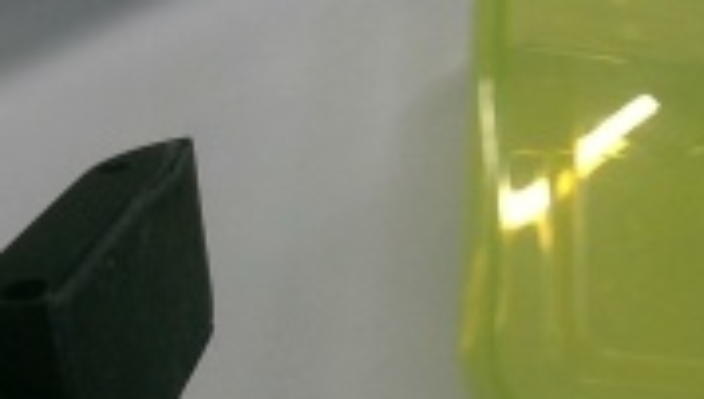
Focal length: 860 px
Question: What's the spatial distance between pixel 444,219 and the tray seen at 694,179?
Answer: About 0.073 meters.

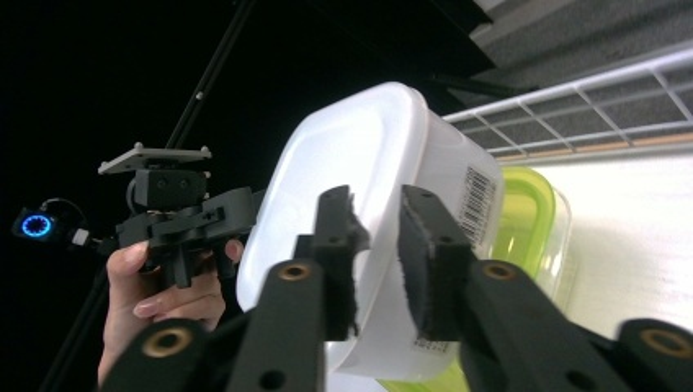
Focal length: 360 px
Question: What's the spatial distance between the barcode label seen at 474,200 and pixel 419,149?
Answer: About 0.046 meters.

